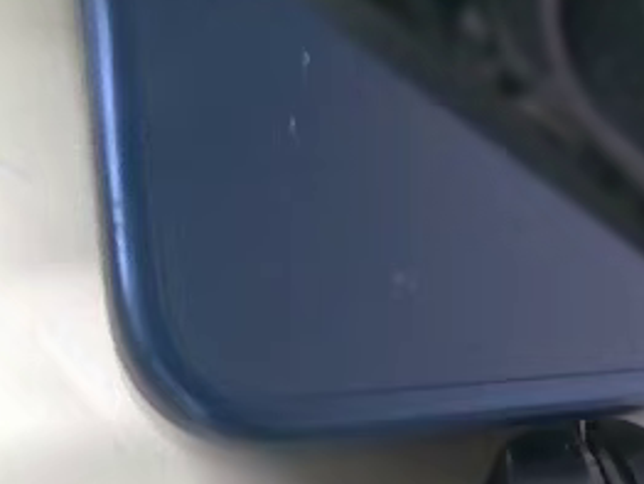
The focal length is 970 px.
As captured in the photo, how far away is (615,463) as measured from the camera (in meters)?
0.075

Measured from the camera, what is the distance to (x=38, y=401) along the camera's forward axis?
0.310 ft

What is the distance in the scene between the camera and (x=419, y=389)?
0.083 meters

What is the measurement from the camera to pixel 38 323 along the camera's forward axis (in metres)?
0.097

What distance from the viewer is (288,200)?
85 mm

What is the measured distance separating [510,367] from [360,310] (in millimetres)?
14

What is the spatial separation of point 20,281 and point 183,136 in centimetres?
2.5

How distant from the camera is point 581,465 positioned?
0.242 ft

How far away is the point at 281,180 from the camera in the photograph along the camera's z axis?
0.085 metres

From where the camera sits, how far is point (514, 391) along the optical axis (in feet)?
0.274

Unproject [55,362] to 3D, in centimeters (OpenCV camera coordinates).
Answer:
(-2.5, 1.2, 9.6)

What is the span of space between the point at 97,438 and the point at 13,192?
25 mm

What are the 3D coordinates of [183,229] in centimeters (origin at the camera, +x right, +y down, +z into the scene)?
(-1.1, -0.1, 8.2)

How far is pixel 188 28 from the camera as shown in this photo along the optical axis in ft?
0.287

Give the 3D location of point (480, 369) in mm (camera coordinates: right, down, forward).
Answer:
(14, 11, 84)
